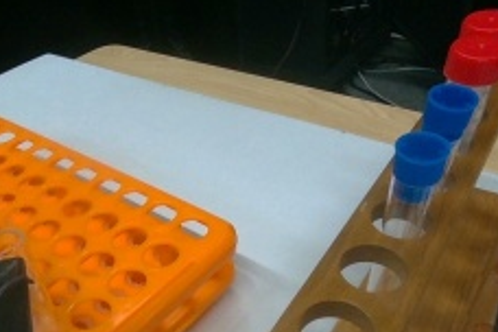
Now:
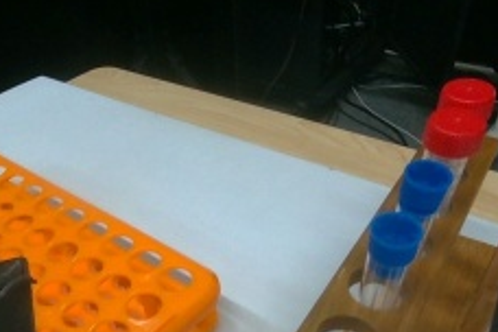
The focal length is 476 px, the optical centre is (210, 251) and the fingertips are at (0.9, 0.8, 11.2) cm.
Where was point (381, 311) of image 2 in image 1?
[405, 239]
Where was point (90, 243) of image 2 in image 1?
[104, 200]
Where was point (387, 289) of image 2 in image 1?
[410, 221]
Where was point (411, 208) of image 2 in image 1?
[436, 131]
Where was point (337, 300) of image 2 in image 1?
[361, 231]
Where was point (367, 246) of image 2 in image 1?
[391, 173]
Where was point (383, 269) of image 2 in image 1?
[409, 190]
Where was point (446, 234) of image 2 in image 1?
[469, 170]
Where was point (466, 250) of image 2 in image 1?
[484, 202]
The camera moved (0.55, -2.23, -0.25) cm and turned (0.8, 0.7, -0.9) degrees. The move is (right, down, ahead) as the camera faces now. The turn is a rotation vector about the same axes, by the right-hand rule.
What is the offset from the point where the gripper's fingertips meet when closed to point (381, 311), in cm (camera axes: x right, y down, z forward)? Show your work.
In image 1: (405, 239)
Lens distortion: small
With the camera's turn undone = (405, 239) rotated by (-0.8, -0.7, 0.9) degrees = (398, 249)
Shift in y = 249 - 311 = -62 px
Pixels from centre = 249 - 251 = -2 px
Depth = (focal length * move down - pixels from centre * move ahead) / shift = (476 * (-2.23) - (-2) * (-0.25)) / (-62) = (-1061.48 - 0.5) / (-62) = -1061.98 / (-62) = 17.1 cm
Right of the camera = (x - centre x) * depth / focal length = (381 - 210) * 17.1 / 476 = 6.1 cm
Down from the camera = (y - centre y) * depth / focal length = (311 - 251) * 17.1 / 476 = 2.2 cm
From the fingertips = (right, down, depth) - fingertips = (6.1, 2.2, 17.1) - (0.9, 0.8, 11.2) = (5.2, 1.4, 5.9) cm
Between the fingers? no
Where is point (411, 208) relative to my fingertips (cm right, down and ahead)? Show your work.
In image 1: (436, 131)
Lens distortion: small
With the camera's turn undone = (436, 131) rotated by (-0.8, -0.7, 0.9) degrees = (430, 142)
Shift in y = 142 - 208 = -66 px
Pixels from centre = 142 - 251 = -109 px
Depth = (focal length * move down - pixels from centre * move ahead) / shift = (476 * (-2.23) - (-109) * (-0.25)) / (-66) = (-1061.48 - 27.25) / (-66) = -1088.73 / (-66) = 16.5 cm
Right of the camera = (x - centre x) * depth / focal length = (411 - 210) * 16.5 / 476 = 7.0 cm
Down from the camera = (y - centre y) * depth / focal length = (208 - 251) * 16.5 / 476 = -1.5 cm
From the fingertips = (right, down, depth) - fingertips = (7.0, -1.5, 16.5) - (0.9, 0.8, 11.2) = (6.1, -2.3, 5.3) cm
Between the fingers? no
